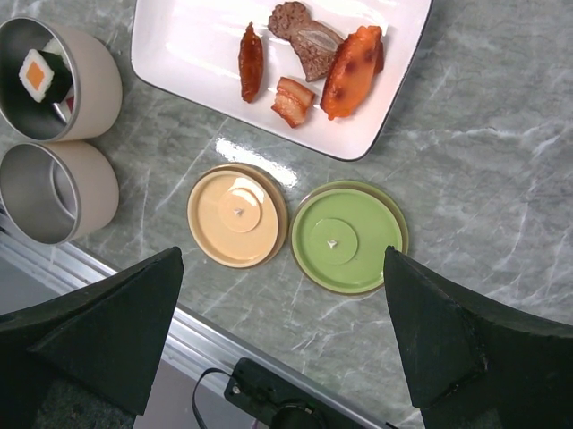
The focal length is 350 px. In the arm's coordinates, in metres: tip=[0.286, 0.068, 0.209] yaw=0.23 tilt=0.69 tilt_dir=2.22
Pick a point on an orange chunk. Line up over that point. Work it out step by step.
Orange chunk: at (359, 60)
Where the gripper would land: (355, 182)
Offset right in the image ≈ 0.004 m
Offset up in the image ≈ 0.101 m
Image right, in the arm's axes = (cos(yaw), sin(yaw)) = (cos(0.23), sin(0.23)) = (0.974, 0.228)
Image up, in the arm's axes = (-sin(yaw), cos(yaw)) = (-0.228, 0.974)
Move = offset right × image right + offset up × image up = 0.004 × (0.974, 0.228) + 0.101 × (-0.228, 0.974) = (-0.019, 0.099) m
Target = tip + move = (0.286, 0.068) + (-0.019, 0.099) = (0.267, 0.167) m
Length of the move = √((-0.019)² + 0.099²) = 0.101 m
Lined up before moving (within 0.02 m)? 0.101 ≥ 0.02, so no
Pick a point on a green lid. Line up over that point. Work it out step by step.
Green lid: at (345, 228)
Where the gripper would land: (355, 182)
Offset right in the image ≈ -0.007 m
Offset up in the image ≈ -0.044 m
Image right, in the arm's axes = (cos(yaw), sin(yaw)) = (cos(0.23), sin(0.23)) = (0.974, 0.228)
Image up, in the arm's axes = (-sin(yaw), cos(yaw)) = (-0.228, 0.974)
Move = offset right × image right + offset up × image up = -0.007 × (0.974, 0.228) + (-0.044) × (-0.228, 0.974) = (0.003, -0.044) m
Target = tip + move = (0.286, 0.068) + (0.003, -0.044) = (0.289, 0.024) m
Length of the move = √(0.003² + (-0.044)²) = 0.044 m
Lined up before moving (within 0.02 m)? 0.044 ≥ 0.02, so no
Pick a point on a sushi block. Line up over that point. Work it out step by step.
Sushi block: at (45, 73)
Where the gripper would land: (355, 182)
Offset right in the image ≈ -0.303 m
Offset up in the image ≈ 0.101 m
Image right, in the arm's axes = (cos(yaw), sin(yaw)) = (cos(0.23), sin(0.23)) = (0.974, 0.228)
Image up, in the arm's axes = (-sin(yaw), cos(yaw)) = (-0.228, 0.974)
Move = offset right × image right + offset up × image up = -0.303 × (0.974, 0.228) + 0.101 × (-0.228, 0.974) = (-0.318, 0.029) m
Target = tip + move = (0.286, 0.068) + (-0.318, 0.029) = (-0.032, 0.097) m
Length of the move = √((-0.318)² + 0.029²) = 0.319 m
Lined up before moving (within 0.02 m)? 0.319 ≥ 0.02, so no
